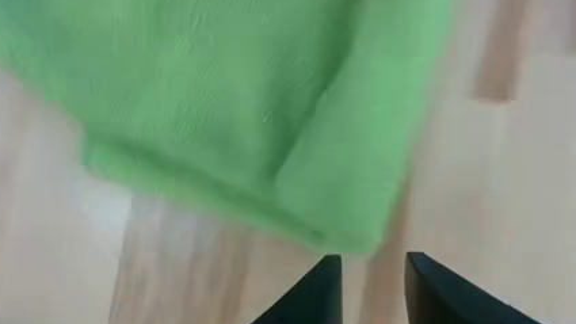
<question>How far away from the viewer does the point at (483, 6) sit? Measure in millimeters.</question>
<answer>Around 169 millimeters.</answer>
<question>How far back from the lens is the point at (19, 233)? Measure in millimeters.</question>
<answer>About 168 millimeters.</answer>
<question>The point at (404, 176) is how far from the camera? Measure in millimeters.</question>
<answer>That's 164 millimeters.</answer>
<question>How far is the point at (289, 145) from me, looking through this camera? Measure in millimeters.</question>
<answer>It's 165 millimeters away.</answer>
